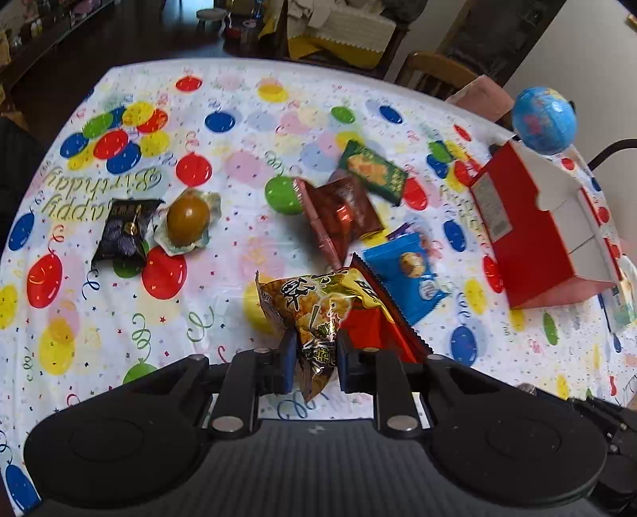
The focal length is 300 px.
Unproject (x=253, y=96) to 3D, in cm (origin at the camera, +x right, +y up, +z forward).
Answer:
(-8.8, 23.9, 36.7)

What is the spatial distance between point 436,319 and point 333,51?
1968 mm

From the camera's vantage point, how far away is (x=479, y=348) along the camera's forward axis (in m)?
0.28

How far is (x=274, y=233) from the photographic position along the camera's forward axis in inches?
10.86

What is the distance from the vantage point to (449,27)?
57.79 inches

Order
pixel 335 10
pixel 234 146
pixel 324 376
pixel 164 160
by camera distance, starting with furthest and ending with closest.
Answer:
pixel 335 10, pixel 234 146, pixel 164 160, pixel 324 376

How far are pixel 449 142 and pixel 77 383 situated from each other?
0.60 metres

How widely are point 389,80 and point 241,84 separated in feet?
6.37

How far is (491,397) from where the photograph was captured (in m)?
0.06

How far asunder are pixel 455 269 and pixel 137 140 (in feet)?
1.32

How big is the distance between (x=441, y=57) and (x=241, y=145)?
775 mm

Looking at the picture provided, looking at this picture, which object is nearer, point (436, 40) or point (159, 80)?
point (159, 80)

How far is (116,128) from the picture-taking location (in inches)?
11.05

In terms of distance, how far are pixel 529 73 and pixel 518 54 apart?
2.04 metres

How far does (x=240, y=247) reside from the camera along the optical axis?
259 mm

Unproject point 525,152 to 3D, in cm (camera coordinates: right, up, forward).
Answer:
(31.5, 16.9, 34.3)

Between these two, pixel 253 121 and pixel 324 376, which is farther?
pixel 253 121

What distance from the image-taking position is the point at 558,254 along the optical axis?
256 millimetres

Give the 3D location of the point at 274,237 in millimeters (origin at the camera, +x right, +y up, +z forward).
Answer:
(-38, 25, 274)

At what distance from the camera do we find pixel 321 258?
0.28 m

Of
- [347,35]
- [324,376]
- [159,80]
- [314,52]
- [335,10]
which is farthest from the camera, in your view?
[314,52]

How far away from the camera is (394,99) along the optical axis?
476 millimetres

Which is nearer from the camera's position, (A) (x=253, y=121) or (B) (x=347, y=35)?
(A) (x=253, y=121)
